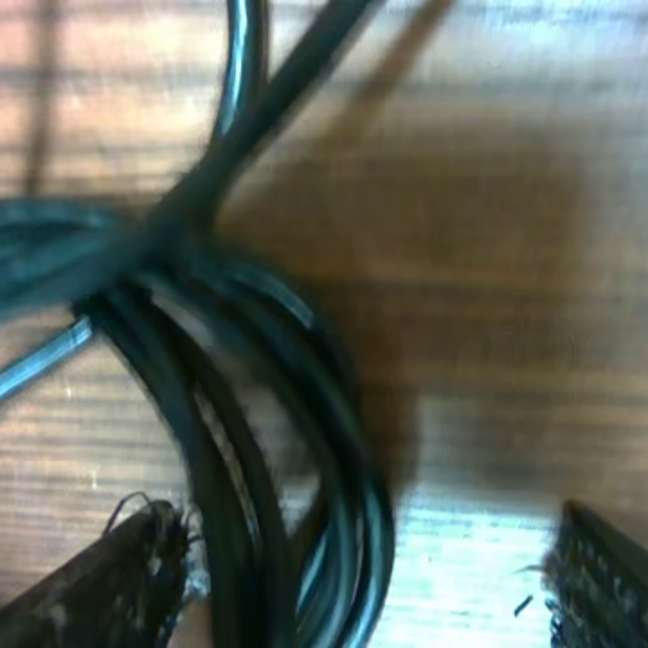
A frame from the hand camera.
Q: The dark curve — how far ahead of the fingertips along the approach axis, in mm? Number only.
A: 17
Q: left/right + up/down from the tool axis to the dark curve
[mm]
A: left 58, up 42
